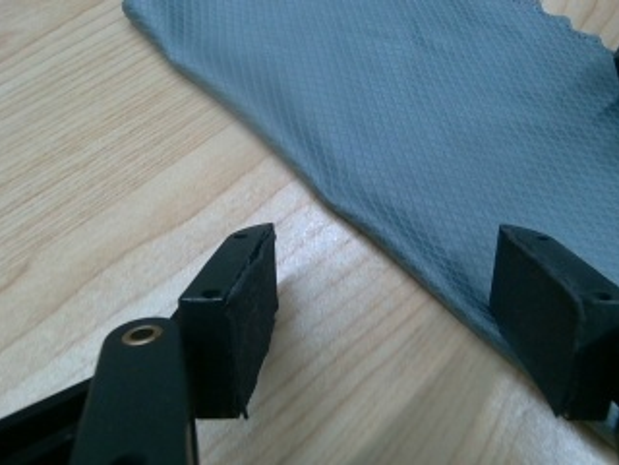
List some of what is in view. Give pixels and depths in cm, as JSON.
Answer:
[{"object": "cloth", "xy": [474, 107], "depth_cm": 13.6}]

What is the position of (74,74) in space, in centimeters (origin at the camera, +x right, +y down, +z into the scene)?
(-8.2, -5.5, 15.4)

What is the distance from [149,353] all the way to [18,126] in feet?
0.390

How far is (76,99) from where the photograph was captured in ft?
0.485

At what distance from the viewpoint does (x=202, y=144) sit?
135 millimetres

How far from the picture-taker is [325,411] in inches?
3.79

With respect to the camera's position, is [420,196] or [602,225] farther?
[420,196]

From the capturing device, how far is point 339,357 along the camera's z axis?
0.102m

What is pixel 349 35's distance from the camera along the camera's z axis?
0.510ft

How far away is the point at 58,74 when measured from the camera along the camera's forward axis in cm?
15.4

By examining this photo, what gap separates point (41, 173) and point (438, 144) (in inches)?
4.80

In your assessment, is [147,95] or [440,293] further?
[147,95]

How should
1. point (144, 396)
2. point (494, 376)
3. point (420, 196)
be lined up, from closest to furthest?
point (144, 396) < point (494, 376) < point (420, 196)

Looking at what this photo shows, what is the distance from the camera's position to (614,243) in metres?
0.096

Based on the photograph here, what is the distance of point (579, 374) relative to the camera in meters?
0.064

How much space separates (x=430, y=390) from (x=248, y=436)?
43 mm

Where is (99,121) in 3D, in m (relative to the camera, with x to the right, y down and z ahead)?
(-0.068, -0.036, 0.142)

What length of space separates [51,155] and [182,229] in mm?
52
